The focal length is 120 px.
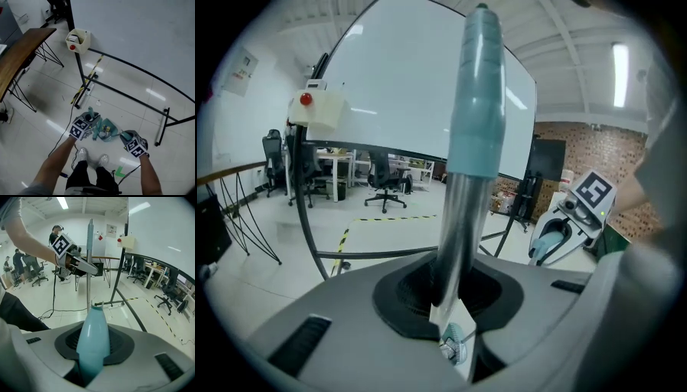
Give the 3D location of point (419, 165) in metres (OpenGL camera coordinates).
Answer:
(-0.665, 0.816, -3.254)

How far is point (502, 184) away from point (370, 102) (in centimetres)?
341.7

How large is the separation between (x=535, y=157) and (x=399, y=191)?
2.944m

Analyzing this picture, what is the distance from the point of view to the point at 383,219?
1.409m

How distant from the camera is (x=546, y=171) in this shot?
5.146ft

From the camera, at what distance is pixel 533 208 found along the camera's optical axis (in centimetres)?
225.8

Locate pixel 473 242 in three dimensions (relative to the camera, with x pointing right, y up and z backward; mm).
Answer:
(17, -28, -61)

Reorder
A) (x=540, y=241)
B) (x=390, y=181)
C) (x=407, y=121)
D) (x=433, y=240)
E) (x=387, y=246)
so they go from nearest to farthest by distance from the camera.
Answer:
(x=540, y=241), (x=407, y=121), (x=387, y=246), (x=433, y=240), (x=390, y=181)

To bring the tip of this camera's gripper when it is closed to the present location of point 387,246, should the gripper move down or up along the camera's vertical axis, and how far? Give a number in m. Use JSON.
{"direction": "down", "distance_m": 0.444}

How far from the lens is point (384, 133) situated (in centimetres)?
32.0

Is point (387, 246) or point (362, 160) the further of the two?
point (362, 160)

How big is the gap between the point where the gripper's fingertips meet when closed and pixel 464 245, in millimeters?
56

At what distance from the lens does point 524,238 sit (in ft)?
5.119

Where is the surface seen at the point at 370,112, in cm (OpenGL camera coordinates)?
(-22.3, 25.3, -28.0)

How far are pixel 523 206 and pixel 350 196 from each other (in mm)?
3418

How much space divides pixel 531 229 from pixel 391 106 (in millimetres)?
2724

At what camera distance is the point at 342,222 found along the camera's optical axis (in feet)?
3.584

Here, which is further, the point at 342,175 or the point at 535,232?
the point at 342,175

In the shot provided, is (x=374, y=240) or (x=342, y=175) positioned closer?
(x=374, y=240)

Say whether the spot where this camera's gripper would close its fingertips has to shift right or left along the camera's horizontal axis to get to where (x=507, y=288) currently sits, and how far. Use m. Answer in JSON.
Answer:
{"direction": "right", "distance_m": 0.028}

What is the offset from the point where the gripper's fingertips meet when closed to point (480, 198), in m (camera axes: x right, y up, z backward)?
(0.012, 0.051, 0.051)

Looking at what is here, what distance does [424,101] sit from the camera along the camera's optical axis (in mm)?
336

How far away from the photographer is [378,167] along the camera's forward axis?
1.465 meters

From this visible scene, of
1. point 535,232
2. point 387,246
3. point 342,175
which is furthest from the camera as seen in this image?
point 342,175

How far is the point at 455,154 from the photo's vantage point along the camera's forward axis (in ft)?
0.197

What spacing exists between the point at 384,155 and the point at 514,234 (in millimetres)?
2277

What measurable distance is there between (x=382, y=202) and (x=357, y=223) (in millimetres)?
754
